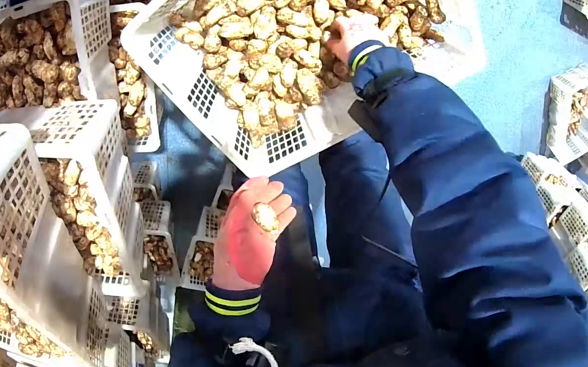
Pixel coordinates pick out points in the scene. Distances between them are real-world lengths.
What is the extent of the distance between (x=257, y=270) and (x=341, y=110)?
1.026 feet

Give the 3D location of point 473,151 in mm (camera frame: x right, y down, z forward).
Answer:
(175, -33, 257)

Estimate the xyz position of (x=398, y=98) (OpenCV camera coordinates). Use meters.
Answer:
(0.119, -0.097, 0.321)

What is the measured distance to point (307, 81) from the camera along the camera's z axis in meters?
0.503

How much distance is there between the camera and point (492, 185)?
234 millimetres

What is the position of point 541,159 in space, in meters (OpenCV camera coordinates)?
(1.104, -0.122, 1.014)

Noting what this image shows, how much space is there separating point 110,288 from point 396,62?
60.3 centimetres

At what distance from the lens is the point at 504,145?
3.918ft

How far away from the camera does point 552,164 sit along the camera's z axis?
1.031 meters

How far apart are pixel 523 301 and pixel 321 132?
0.409m

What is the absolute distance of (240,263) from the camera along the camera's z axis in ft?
1.095

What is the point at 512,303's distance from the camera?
0.558ft

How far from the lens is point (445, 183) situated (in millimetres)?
271

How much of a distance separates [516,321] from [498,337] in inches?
0.68

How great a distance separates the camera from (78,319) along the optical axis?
328 millimetres

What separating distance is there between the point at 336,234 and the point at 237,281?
31.7cm

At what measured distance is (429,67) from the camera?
491mm
